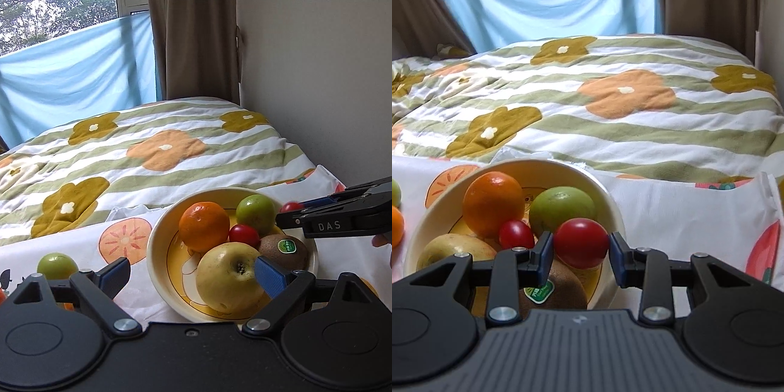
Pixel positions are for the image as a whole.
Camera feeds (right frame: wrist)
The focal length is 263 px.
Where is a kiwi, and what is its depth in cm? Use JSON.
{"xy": [558, 287], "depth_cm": 16.0}
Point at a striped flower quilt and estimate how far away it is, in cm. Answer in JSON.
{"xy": [611, 107], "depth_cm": 69.0}
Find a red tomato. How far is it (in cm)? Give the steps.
Location: (581, 242)
Endpoints: (556, 230), (605, 255)
Size in pixels = sqrt((605 - 556)^2 + (255 - 230)^2) = 55 px
Actual size ≈ 2.9 cm
Distance = focal length * actual size / size in pixels = 263 * 2.9 / 55 = 13.9 cm
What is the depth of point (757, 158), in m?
0.472
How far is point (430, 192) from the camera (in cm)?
31.0
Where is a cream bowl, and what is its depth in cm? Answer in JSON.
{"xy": [611, 202], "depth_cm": 21.0}
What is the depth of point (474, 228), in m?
0.217
